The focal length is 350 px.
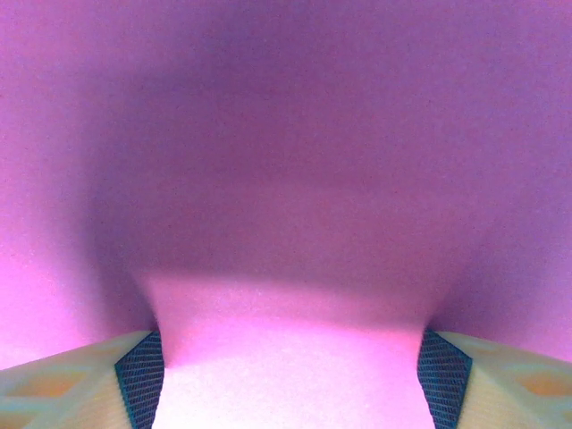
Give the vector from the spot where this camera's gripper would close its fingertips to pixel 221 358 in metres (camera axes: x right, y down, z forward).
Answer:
(-0.019, 0.003, 0.000)

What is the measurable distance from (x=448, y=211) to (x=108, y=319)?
0.284 feet

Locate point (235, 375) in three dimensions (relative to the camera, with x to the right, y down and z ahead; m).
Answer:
(-0.014, 0.043, 0.095)

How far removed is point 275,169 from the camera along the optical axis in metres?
0.074

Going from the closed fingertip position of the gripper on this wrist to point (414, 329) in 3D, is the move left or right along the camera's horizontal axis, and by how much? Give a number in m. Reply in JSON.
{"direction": "right", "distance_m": 0.031}

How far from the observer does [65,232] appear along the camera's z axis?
80 mm

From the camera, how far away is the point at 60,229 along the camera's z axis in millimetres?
80

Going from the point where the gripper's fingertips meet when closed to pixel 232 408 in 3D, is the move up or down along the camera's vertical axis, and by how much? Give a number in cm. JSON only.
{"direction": "down", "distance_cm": 2.0}

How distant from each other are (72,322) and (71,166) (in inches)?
1.65

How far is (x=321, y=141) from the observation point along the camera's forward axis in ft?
0.235

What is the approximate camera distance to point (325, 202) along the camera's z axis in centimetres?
7.6

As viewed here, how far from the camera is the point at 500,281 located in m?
0.083

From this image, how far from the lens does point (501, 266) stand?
0.266 feet

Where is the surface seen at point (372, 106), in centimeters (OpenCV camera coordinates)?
(1.7, -2.2, 6.9)

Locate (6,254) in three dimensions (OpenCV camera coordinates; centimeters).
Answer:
(-6.7, 0.9, 8.3)

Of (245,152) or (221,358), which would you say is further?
(221,358)

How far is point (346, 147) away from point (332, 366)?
5.8cm

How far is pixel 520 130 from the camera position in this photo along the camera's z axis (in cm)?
7.0

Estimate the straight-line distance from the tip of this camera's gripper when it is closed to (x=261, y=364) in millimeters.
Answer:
9

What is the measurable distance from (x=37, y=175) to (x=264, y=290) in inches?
2.22

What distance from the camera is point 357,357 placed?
0.301 ft

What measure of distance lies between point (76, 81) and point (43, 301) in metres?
0.056

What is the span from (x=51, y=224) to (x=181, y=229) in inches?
1.20

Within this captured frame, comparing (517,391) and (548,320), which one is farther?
(548,320)
